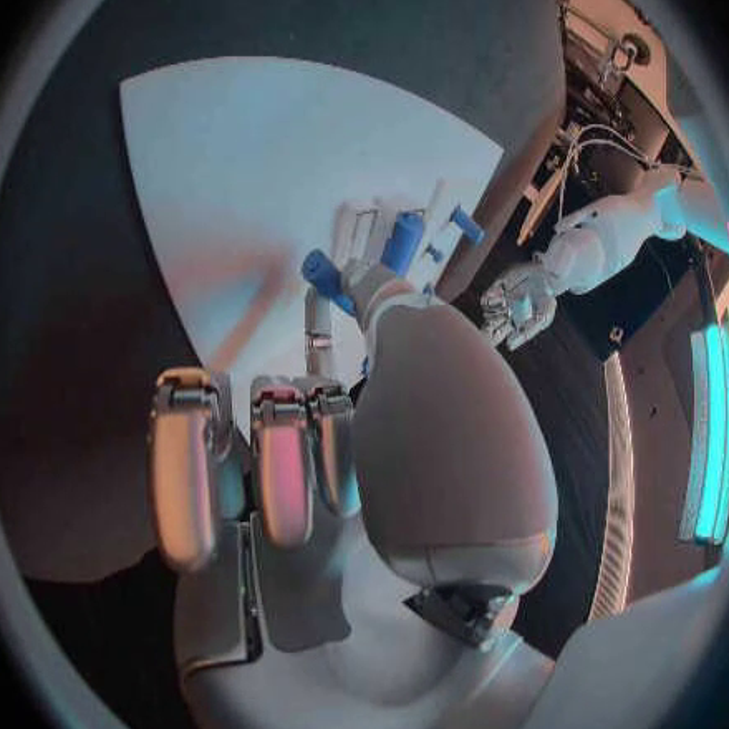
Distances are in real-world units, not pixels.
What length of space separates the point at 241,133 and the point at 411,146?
0.121m

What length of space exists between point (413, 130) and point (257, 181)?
11.2 cm

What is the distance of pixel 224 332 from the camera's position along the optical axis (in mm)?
128

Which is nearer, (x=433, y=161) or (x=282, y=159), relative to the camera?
(x=282, y=159)

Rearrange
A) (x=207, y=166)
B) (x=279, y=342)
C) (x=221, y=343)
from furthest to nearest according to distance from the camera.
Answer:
(x=279, y=342) > (x=221, y=343) > (x=207, y=166)

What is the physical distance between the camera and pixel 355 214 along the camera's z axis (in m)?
0.132

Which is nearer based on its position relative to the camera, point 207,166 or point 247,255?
point 207,166

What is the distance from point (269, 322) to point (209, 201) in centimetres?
8.8

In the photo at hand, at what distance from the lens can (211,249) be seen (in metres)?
0.089

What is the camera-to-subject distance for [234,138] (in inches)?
2.51

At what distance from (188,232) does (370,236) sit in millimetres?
117

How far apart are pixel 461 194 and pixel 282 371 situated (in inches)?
10.40

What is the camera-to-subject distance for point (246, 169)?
0.252 ft

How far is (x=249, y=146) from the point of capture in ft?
0.232

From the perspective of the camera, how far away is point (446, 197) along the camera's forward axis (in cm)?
20.4

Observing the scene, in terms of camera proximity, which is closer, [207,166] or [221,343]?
[207,166]

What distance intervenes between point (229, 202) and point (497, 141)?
0.319 m

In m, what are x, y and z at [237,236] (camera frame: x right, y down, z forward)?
(-0.064, -0.051, 0.096)

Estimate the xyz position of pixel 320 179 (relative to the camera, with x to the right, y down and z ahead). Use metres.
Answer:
(-0.025, -0.083, 0.108)

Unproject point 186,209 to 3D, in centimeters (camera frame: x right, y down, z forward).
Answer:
(-7.5, -5.1, 6.8)

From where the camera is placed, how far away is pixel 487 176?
252mm

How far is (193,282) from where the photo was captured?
0.299ft

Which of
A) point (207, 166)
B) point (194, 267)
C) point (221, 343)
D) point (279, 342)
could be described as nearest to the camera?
point (207, 166)
